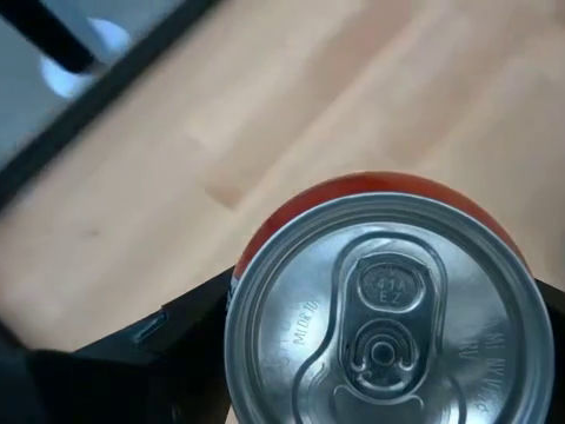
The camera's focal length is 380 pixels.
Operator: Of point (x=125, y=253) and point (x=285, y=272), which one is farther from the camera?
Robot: Point (x=125, y=253)
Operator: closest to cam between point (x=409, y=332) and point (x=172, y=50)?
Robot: Point (x=409, y=332)
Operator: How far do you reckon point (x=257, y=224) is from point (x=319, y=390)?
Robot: 267 mm
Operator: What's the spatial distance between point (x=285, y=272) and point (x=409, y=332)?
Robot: 26 mm
